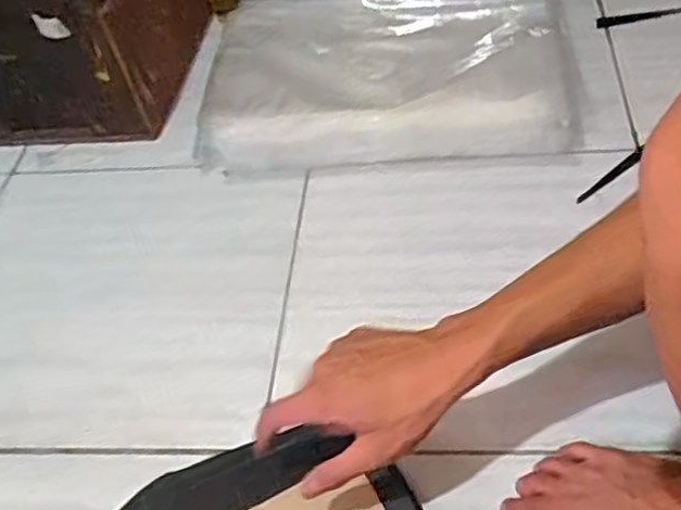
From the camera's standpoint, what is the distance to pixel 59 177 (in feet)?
3.068

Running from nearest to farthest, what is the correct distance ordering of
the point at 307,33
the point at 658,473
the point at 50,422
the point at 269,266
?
the point at 658,473
the point at 50,422
the point at 269,266
the point at 307,33

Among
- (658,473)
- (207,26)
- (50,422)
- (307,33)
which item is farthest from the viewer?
(207,26)

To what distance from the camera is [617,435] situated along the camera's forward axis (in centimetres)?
60.2

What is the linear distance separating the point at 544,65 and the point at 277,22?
0.380 metres

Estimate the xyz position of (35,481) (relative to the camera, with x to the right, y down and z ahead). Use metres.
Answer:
(-0.270, 0.202, 0.639)

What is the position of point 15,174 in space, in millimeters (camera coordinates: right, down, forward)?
(-410, -100, 944)

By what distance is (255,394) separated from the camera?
0.687 meters

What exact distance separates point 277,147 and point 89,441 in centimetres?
40.4

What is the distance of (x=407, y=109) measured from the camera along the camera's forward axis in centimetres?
86.6

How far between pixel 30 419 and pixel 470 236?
48.0cm

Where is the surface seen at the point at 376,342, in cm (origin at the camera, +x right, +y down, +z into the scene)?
(2.6, 6.2, 49.8)

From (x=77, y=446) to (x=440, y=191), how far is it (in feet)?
1.516

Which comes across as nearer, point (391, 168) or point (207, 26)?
point (391, 168)

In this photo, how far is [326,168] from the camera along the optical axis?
2.842 feet

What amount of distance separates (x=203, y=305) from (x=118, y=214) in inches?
7.48

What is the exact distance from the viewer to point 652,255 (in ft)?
0.776

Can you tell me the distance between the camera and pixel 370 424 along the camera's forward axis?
48.2cm

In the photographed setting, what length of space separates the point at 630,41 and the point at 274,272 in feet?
1.800

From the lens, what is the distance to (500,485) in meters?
0.585

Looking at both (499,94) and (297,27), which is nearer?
(499,94)

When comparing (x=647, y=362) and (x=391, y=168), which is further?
(x=391, y=168)

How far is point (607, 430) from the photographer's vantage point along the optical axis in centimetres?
60.4
